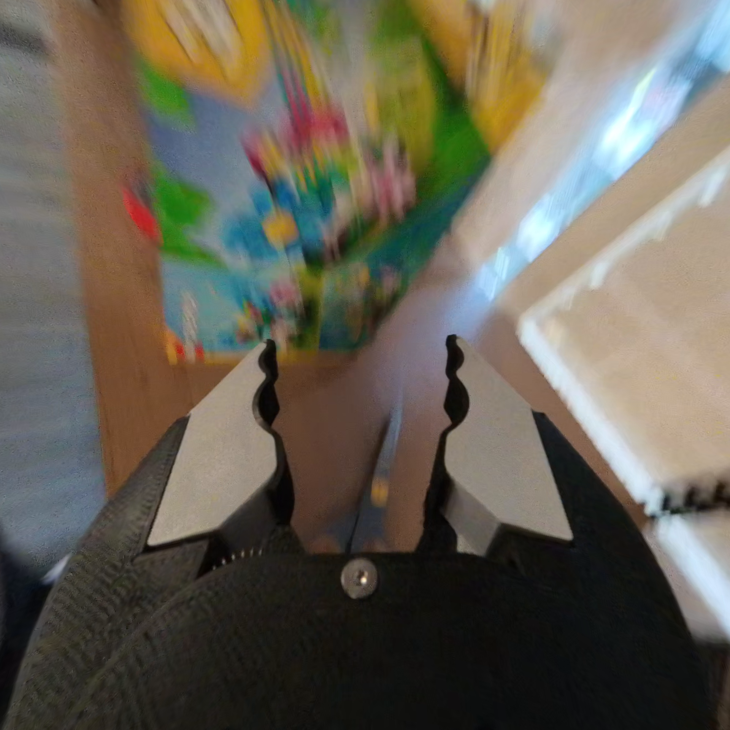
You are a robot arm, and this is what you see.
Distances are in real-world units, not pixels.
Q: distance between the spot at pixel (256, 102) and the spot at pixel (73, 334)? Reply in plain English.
The straight-line distance between the spot at pixel (256, 102) and the spot at pixel (73, 334) is 170.4 cm.
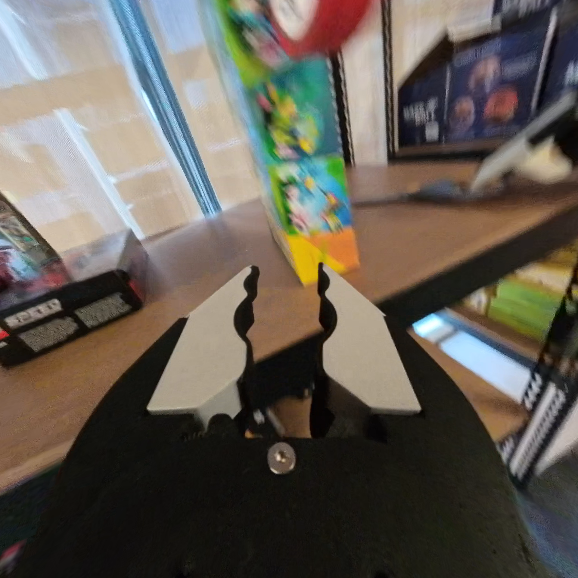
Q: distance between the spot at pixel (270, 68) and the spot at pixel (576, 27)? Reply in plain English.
The straight-line distance between the spot at pixel (270, 68) and the spot at pixel (576, 27) is 61.3 cm.
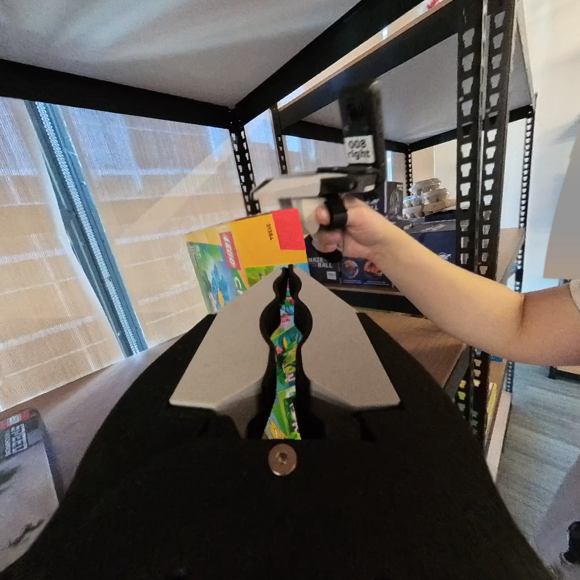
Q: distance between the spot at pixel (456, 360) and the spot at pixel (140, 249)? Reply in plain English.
The straight-line distance between the spot at pixel (456, 360) and the spot at pixel (140, 249) is 70.6 cm.
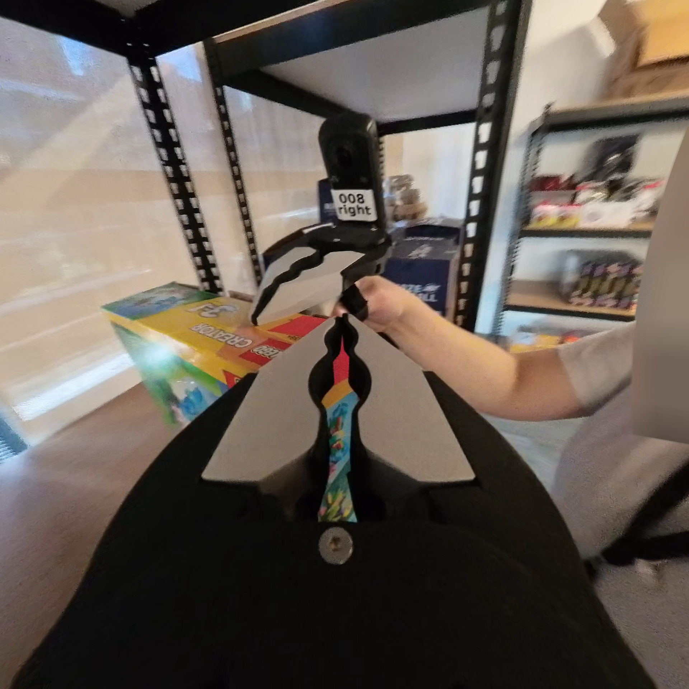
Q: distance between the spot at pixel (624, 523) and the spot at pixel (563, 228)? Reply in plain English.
The straight-line distance between the spot at pixel (624, 523) and the spot at pixel (563, 228) is 207.6 cm.
